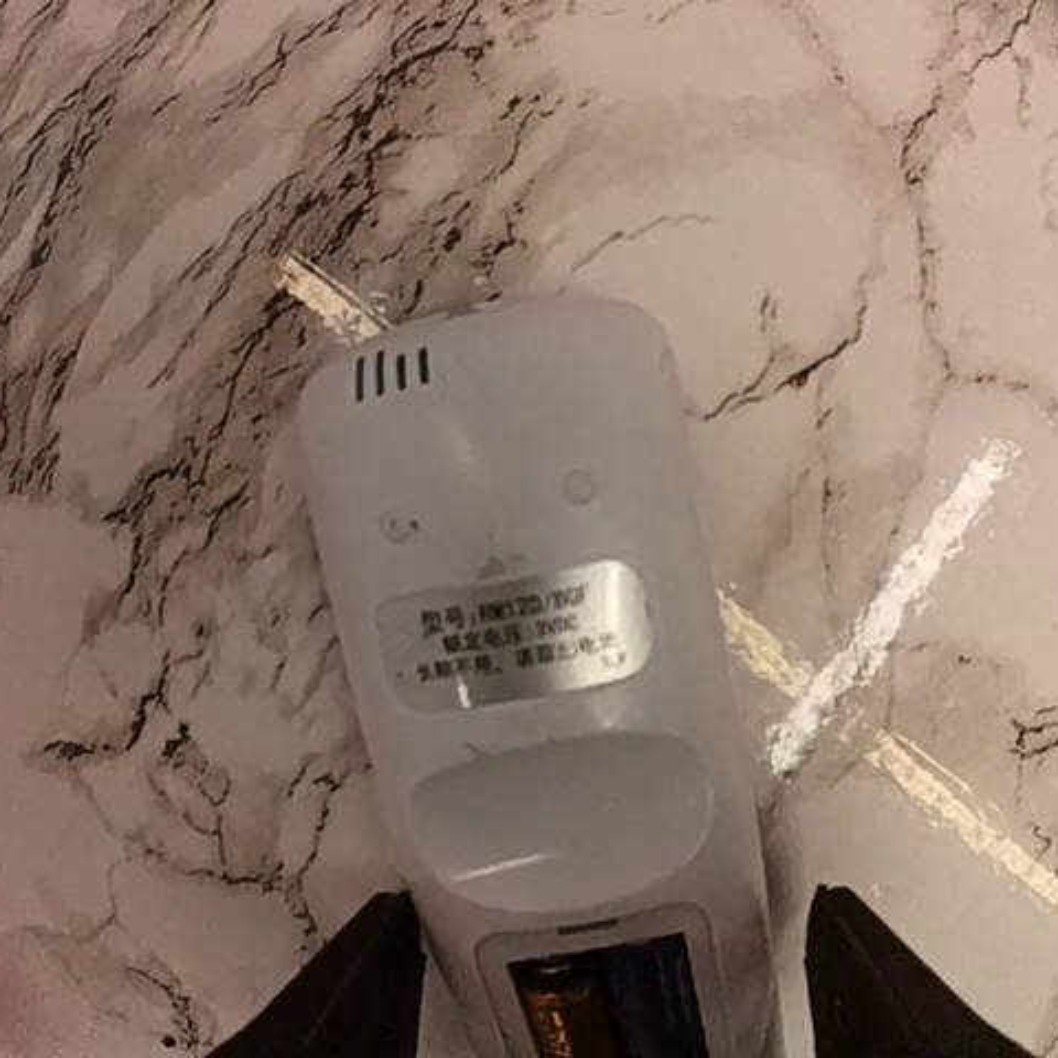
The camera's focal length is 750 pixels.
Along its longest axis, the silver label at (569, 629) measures 3 centimeters.
